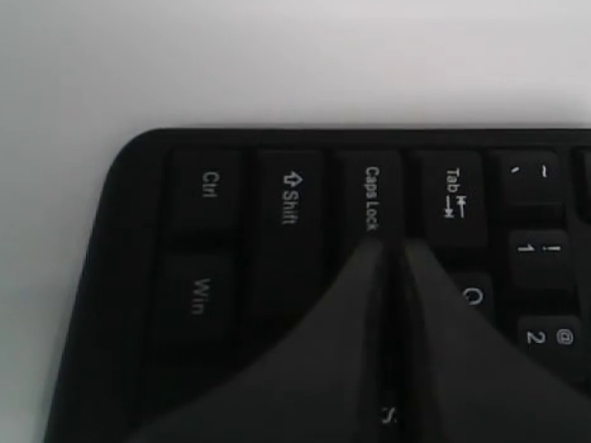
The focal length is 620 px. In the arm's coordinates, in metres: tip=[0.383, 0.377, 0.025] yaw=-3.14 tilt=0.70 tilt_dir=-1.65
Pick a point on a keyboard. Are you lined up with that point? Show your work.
Keyboard: pixel (225, 229)
Spot straight below the gripper: (376, 325)
Gap right in the picture ≈ -0.036 m
Gap up in the picture ≈ 0.019 m
Picture right, in the arm's axes = (cos(yaw), sin(yaw)) = (cos(-3.14), sin(-3.14)) = (-1.000, -0.002)
Picture up, in the arm's axes = (-sin(yaw), cos(yaw)) = (0.002, -1.000)
Move = gap right * picture right + gap up * picture up = -0.036 * (-1.000, -0.002) + 0.019 * (0.002, -1.000) = (0.036, -0.019) m
New position = tip + move = (0.383, 0.377) + (0.036, -0.019) = (0.419, 0.358) m
Distance to move = sqrt(0.036^2 + (-0.019)^2) = 0.041 m
Lined up (within 0.02 m)? 0.041 >= 0.02, so no
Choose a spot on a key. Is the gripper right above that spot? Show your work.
Key: pixel (287, 271)
Spot straight below the gripper: (376, 325)
Gap right in the picture ≈ -0.021 m
Gap up in the picture ≈ 0.010 m
Picture right, in the arm's axes = (cos(yaw), sin(yaw)) = (cos(-3.14), sin(-3.14)) = (-1.000, -0.002)
Picture up, in the arm's axes = (-sin(yaw), cos(yaw)) = (0.002, -1.000)
Move = gap right * picture right + gap up * picture up = -0.021 * (-1.000, -0.002) + 0.010 * (0.002, -1.000) = (0.021, -0.010) m
New position = tip + move = (0.383, 0.377) + (0.021, -0.010) = (0.404, 0.367) m
Distance to move = sqrt(0.021^2 + (-0.010)^2) = 0.023 m
Lined up (within 0.02 m)? 0.023 >= 0.02, so no
